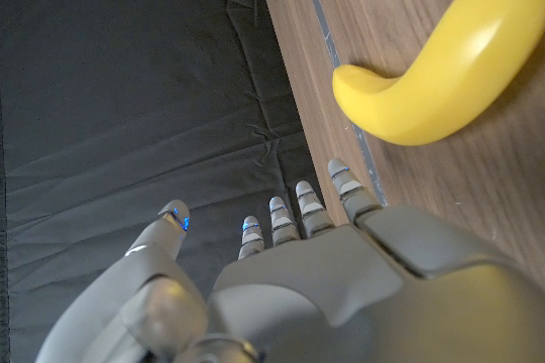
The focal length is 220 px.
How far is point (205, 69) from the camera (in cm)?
61.0
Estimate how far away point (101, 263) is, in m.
0.556
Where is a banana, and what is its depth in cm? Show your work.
Location: (442, 75)
Edges: (433, 31), (480, 113)
Size in the image = √((480 − 433)² + (113 − 31)²) = 95 px
Real size ≈ 3.8 cm
Distance from the camera = focal length × real size ÷ size in the image = 220 × 3.8 ÷ 95 = 8.8 cm
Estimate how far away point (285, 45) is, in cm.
47.4
